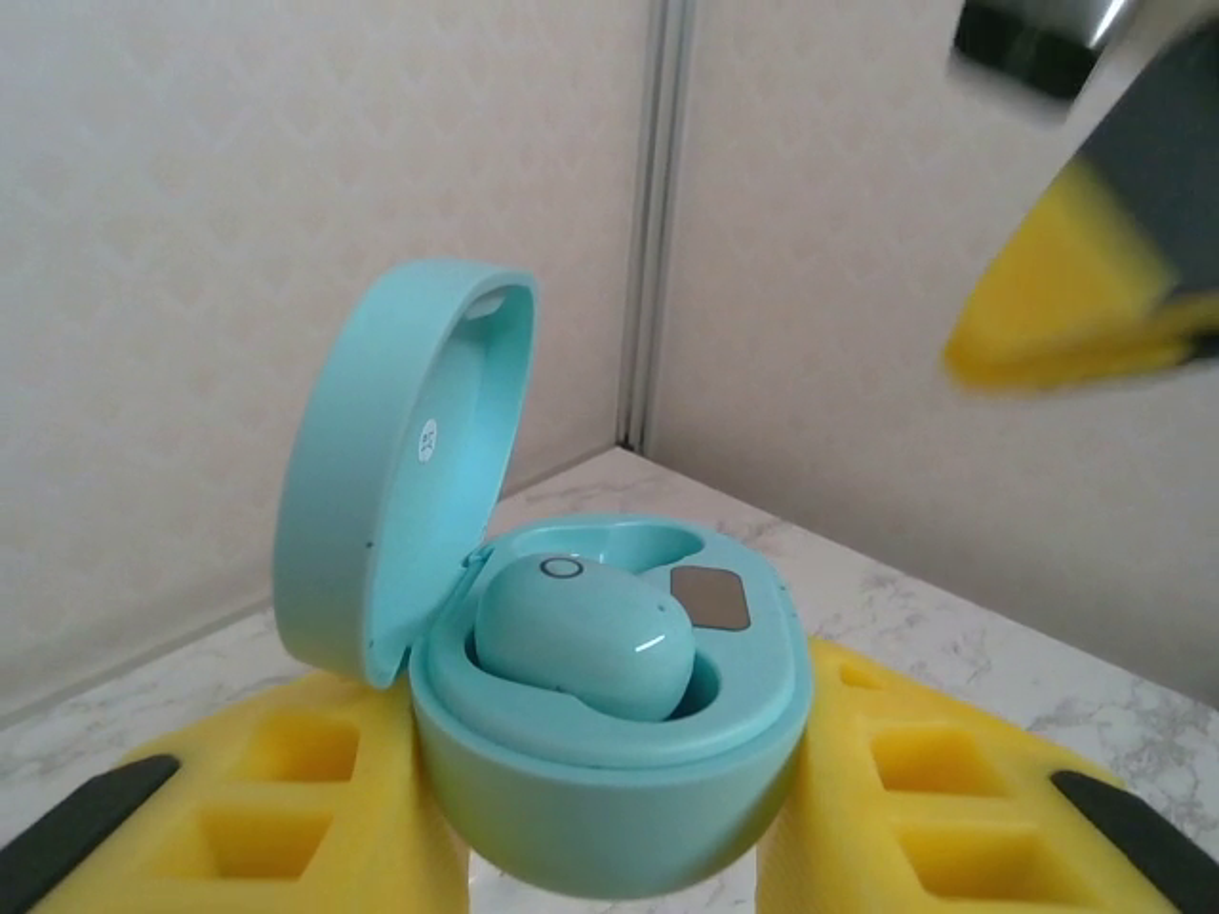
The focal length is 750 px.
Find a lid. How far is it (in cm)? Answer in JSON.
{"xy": [412, 414], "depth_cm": 5.4}
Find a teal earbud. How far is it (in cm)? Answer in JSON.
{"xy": [564, 623], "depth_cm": 6.6}
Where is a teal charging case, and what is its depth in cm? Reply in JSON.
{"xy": [591, 804], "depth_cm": 5.7}
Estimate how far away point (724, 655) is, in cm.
7.1
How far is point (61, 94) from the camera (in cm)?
41.0
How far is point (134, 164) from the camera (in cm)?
44.8
